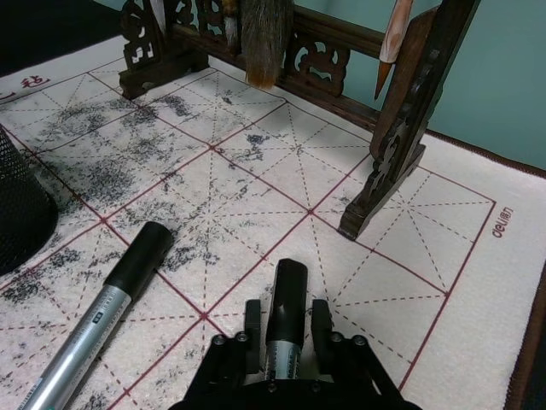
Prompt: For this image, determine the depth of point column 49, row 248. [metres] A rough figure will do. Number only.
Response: 0.21

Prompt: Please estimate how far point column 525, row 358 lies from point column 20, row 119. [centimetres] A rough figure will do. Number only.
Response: 42

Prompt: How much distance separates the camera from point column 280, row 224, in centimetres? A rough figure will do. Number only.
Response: 23

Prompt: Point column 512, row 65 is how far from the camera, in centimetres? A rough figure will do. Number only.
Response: 25

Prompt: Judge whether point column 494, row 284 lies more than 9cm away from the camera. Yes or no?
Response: Yes

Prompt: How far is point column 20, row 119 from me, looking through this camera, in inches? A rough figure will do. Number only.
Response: 12

